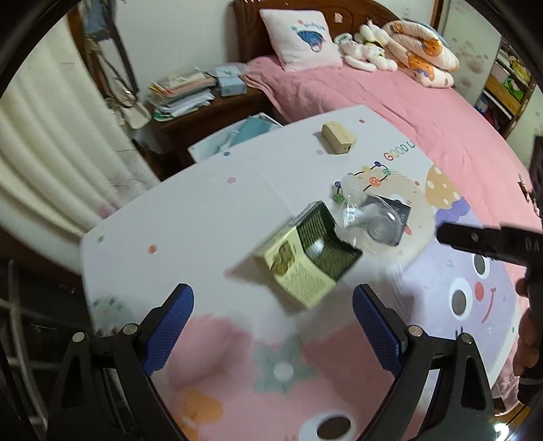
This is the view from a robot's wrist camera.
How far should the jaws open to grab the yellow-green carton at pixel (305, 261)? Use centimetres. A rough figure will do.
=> 9 centimetres
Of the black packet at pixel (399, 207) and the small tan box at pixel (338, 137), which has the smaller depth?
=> the black packet
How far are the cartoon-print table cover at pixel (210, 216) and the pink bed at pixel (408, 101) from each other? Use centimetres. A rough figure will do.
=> 101 centimetres
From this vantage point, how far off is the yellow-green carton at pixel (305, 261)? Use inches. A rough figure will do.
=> 9 inches
